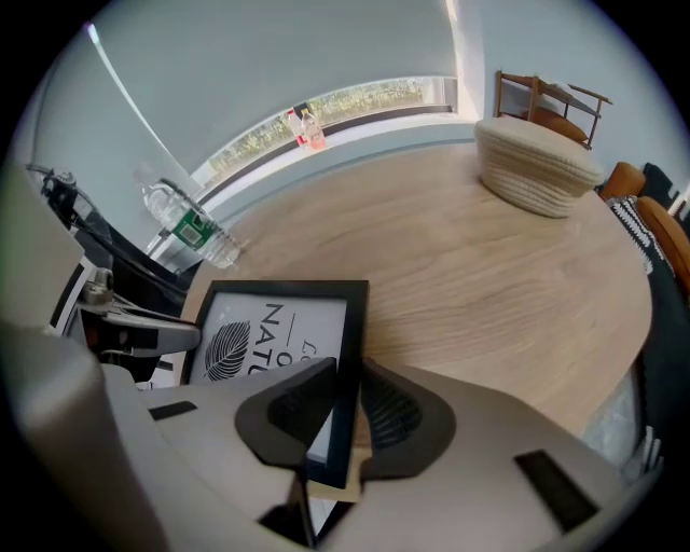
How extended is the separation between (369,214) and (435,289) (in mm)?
146

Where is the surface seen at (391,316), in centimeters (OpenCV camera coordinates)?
(4.2, 4.0, 15.3)

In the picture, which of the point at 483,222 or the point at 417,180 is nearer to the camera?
the point at 483,222

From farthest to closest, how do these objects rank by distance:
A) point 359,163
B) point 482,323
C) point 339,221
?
point 359,163, point 339,221, point 482,323

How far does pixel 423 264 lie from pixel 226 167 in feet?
5.04

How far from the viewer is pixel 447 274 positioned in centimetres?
15.9

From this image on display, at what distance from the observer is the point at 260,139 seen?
2.891 ft

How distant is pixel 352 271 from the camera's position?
19.3 cm

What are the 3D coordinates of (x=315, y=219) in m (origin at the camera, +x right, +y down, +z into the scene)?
(-0.056, -0.094, 0.267)

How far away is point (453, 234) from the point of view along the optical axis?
0.18m

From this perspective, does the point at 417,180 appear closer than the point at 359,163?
Yes

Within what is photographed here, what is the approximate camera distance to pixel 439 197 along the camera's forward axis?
0.721 ft

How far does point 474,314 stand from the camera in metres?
0.13

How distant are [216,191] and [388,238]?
1.53 meters

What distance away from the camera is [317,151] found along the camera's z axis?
2.425 ft

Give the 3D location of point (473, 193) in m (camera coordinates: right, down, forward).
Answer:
(0.200, -0.130, 0.207)

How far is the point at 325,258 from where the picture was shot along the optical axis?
0.708 ft

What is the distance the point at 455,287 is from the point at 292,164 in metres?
0.95

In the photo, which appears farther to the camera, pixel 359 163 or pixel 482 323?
pixel 359 163

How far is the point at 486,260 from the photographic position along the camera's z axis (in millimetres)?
154

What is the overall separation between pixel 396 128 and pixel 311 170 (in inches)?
20.49

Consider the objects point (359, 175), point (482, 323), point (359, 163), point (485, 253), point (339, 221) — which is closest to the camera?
point (482, 323)

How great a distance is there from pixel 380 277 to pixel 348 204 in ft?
0.50
